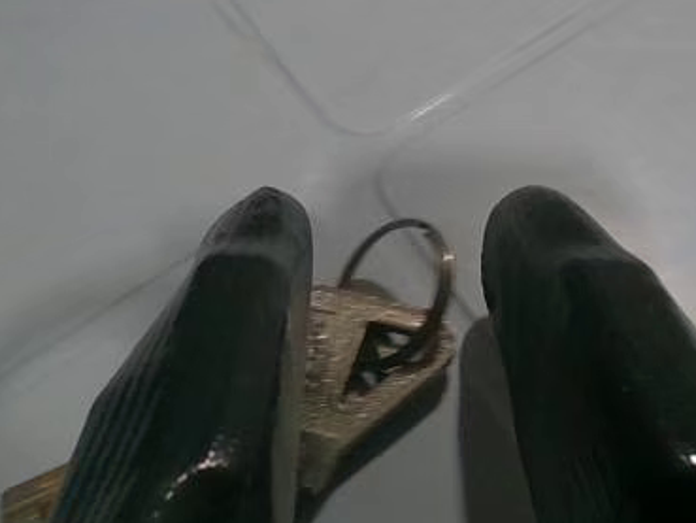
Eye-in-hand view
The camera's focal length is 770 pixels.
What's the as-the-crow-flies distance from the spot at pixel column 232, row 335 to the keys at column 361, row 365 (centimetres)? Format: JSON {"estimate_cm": 4}
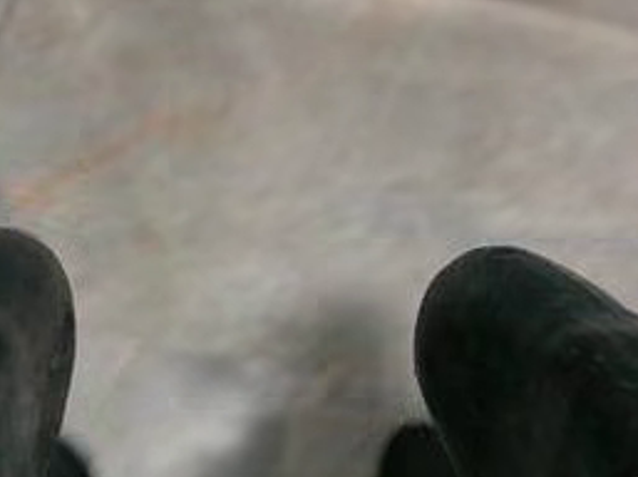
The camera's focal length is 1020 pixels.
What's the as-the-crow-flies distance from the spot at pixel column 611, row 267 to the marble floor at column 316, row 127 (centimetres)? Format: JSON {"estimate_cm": 24}
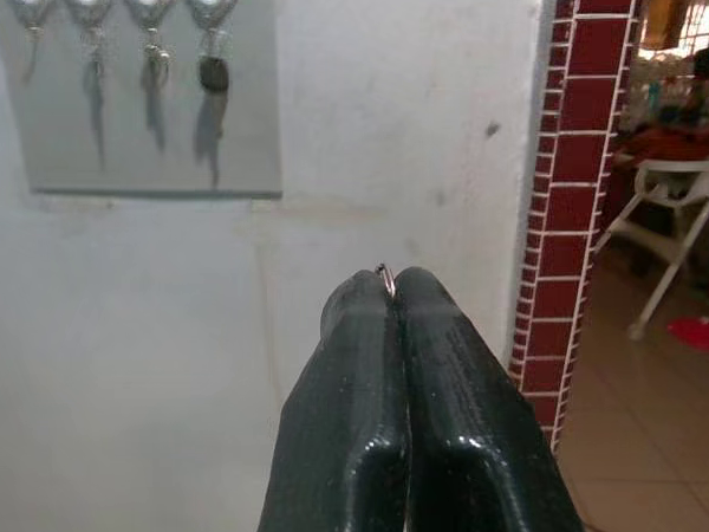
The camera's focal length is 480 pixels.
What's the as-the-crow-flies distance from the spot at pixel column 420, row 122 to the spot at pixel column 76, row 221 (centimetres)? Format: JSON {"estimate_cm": 43}
